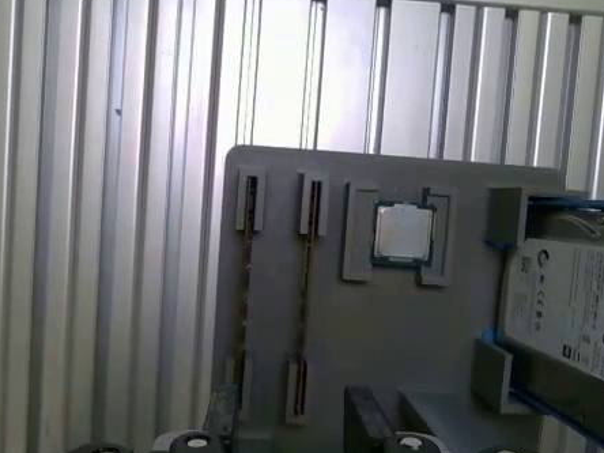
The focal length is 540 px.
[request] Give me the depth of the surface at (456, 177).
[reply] About 32.9 centimetres from the camera.
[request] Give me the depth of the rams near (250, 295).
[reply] About 32.0 centimetres from the camera.
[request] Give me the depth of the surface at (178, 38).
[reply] About 31.4 centimetres from the camera.
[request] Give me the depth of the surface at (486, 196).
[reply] About 33.1 centimetres from the camera.
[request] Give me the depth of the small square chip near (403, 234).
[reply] About 31.6 centimetres from the camera.
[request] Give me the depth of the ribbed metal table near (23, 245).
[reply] About 30.7 centimetres from the camera.
